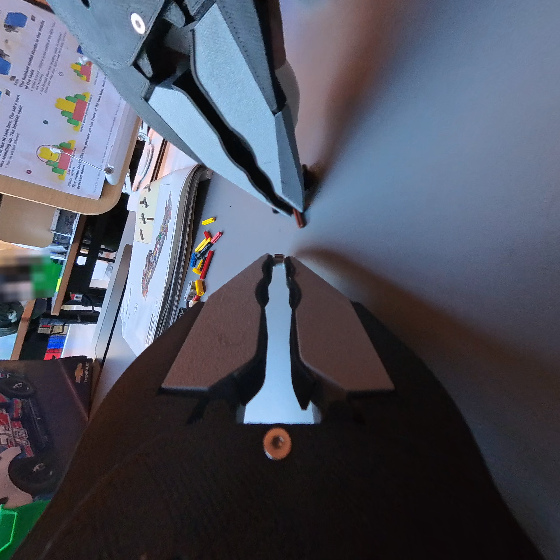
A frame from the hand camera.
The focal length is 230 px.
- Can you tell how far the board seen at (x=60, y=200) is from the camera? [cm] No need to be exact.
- 38 cm
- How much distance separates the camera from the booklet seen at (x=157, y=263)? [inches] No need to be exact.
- 13 in
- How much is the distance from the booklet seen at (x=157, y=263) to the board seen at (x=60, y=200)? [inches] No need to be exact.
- 9 in
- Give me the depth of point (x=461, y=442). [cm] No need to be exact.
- 5 cm
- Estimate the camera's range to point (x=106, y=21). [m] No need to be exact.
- 0.10 m
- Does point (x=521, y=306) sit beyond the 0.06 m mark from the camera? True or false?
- true
